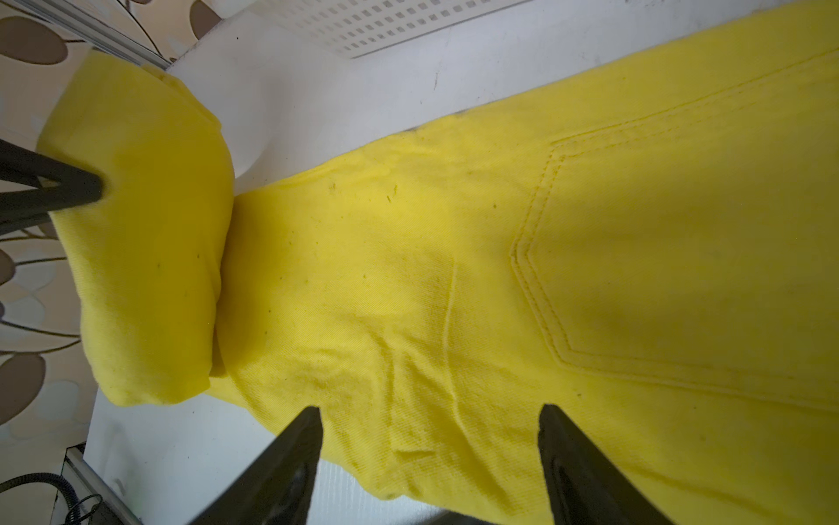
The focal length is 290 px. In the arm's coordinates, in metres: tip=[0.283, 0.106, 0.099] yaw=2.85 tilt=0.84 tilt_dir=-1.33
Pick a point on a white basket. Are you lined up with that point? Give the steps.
White basket: pixel (354, 28)
Where the gripper would land if lowered vertically: (496, 388)
Error right in the image ≈ -0.098 m
Error up in the image ≈ 0.256 m
Image right, in the arm's axes = (cos(yaw), sin(yaw)) = (cos(2.85), sin(2.85)) = (-0.958, 0.287)
Image up, in the arm's axes = (-sin(yaw), cos(yaw)) = (-0.287, -0.958)
Move = error right × image right + error up × image up = -0.098 × (-0.958, 0.287) + 0.256 × (-0.287, -0.958) = (0.020, -0.273) m
Goal = tip + move = (0.283, 0.106) + (0.020, -0.273) = (0.303, -0.167) m
Length of the move = √(0.020² + (-0.273)²) = 0.274 m
Lined up (within 0.02 m)? 0.274 ≥ 0.02, so no
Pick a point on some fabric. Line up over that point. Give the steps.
Fabric: pixel (129, 126)
Where the gripper would land if lowered vertically: (496, 388)
Error right in the image ≈ -0.224 m
Error up in the image ≈ 0.159 m
Image right, in the arm's axes = (cos(yaw), sin(yaw)) = (cos(2.85), sin(2.85)) = (-0.958, 0.287)
Image up, in the arm's axes = (-sin(yaw), cos(yaw)) = (-0.287, -0.958)
Move = error right × image right + error up × image up = -0.224 × (-0.958, 0.287) + 0.159 × (-0.287, -0.958) = (0.169, -0.217) m
Goal = tip + move = (0.283, 0.106) + (0.169, -0.217) = (0.452, -0.111) m
Length of the move = √(0.169² + (-0.217)²) = 0.275 m
Lined up already (within 0.02 m)? 0.275 ≥ 0.02, so no
